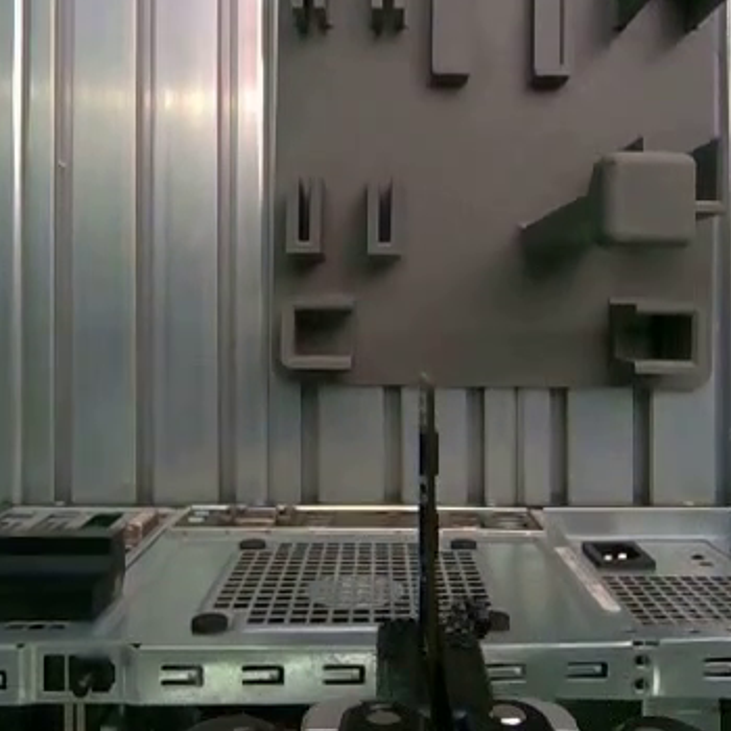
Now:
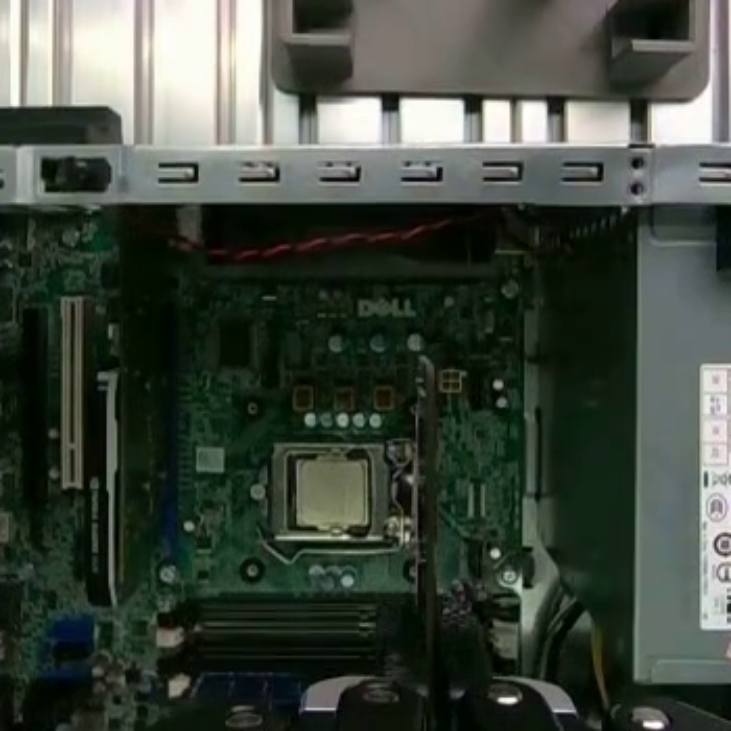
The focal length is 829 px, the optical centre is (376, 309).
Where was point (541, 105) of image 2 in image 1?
[544, 394]
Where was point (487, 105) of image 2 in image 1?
[489, 394]
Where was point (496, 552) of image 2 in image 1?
out of view
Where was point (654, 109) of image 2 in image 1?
[657, 398]
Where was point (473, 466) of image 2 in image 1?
out of view
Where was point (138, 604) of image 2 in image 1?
out of view
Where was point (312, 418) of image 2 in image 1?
hidden
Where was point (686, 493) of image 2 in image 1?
out of view
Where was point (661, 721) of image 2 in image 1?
on the gripper
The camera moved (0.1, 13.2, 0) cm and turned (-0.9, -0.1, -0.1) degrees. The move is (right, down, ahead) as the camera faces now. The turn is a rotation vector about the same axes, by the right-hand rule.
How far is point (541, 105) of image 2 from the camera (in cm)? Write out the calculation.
Match in image 1: (544, 394)
Lens distortion: small
Without the rotation = (544, 394) rotated by (0.9, 0.1, 0.1) degrees = (545, 381)
Parallax in y = 381 - 105 = 276 px
Pixels from centre = 381 - 309 = 72 px
Depth = (focal length × move down - pixels from centre × move ahead) / parallax = (829 × 13.2 - 72 × 0) / 276 = (10942.8 - 0) / 276 = 10942.8 / 276 = 39.6 cm
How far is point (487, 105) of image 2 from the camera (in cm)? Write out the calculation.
Match in image 1: (489, 394)
Lens distortion: small
Without the rotation = (489, 394) rotated by (0.9, 0.1, 0.1) degrees = (490, 381)
Parallax in y = 381 - 105 = 276 px
Pixels from centre = 381 - 309 = 72 px
Depth = (focal length × move down - pixels from centre × move ahead) / parallax = (829 × 13.2 - 72 × 0) / 276 = (10942.8 - 0) / 276 = 10942.8 / 276 = 39.6 cm
